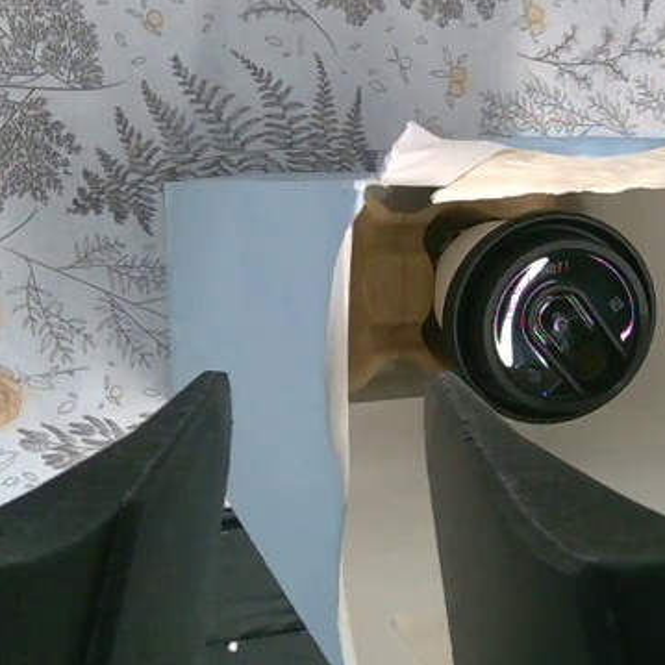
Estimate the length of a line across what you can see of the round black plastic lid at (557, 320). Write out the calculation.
Actual size ≈ 8.2 cm
Opposite edges: (479, 242), (623, 386)
Apparent size = √((623 − 479)² + (386 − 242)²) = 204 px
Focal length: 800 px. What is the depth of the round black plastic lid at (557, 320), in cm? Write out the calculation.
Depth = focal length × actual size ÷ apparent size = 800 × 8.2 ÷ 204 = 32.2 cm
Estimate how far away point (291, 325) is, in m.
0.191
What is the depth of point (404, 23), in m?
0.424
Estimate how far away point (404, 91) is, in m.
0.427
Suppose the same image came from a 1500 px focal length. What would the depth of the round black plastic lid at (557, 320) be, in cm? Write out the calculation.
Depth = focal length × actual size ÷ apparent size = 1500 × 8.2 ÷ 204 = 60.3 cm
